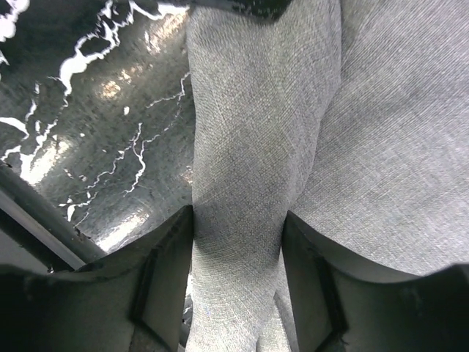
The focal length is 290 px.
Would the hand remain short of the cloth seen at (333, 106) following a 40 millimetres forward move along its axis? Answer: no
What's the sideways correction so the jaws line up with the cloth seen at (333, 106)? Reply in plain English. Answer: The arm's lateral step to align the jaws with the cloth seen at (333, 106) is 45 millimetres to the right.
